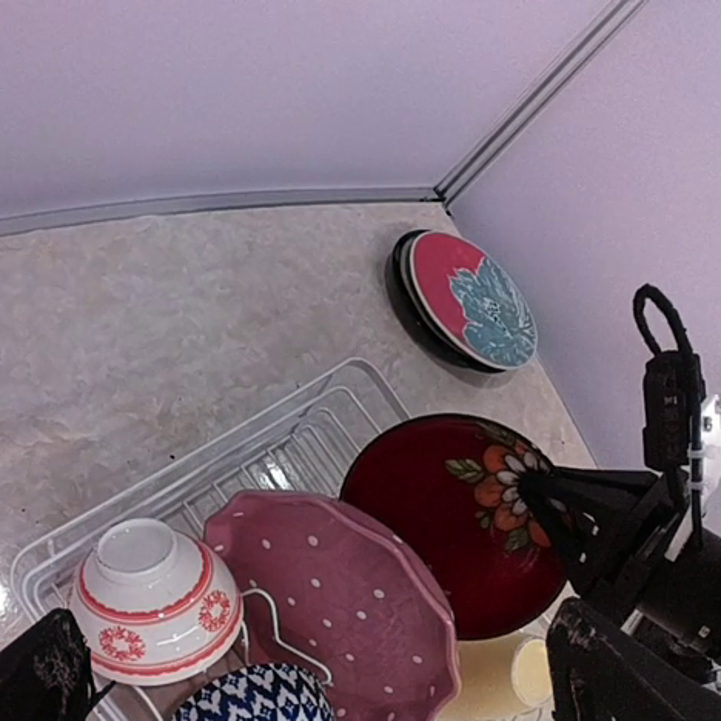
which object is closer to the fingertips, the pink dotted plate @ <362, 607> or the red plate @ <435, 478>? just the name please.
the pink dotted plate

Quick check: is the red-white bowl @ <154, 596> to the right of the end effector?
no

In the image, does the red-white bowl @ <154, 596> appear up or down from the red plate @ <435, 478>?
down

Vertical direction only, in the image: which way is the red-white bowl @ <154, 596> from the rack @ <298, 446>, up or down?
down

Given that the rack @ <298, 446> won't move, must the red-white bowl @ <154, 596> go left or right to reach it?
right

